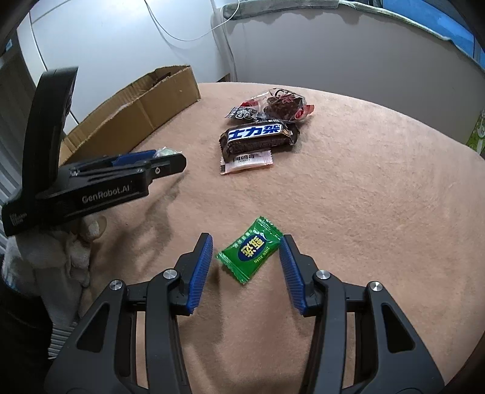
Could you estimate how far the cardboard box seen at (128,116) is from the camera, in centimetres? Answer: Approximately 21.4 cm.
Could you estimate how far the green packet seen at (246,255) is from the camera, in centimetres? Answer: Approximately 12.6 cm.
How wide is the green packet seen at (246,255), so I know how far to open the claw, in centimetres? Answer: Approximately 2.5 cm.
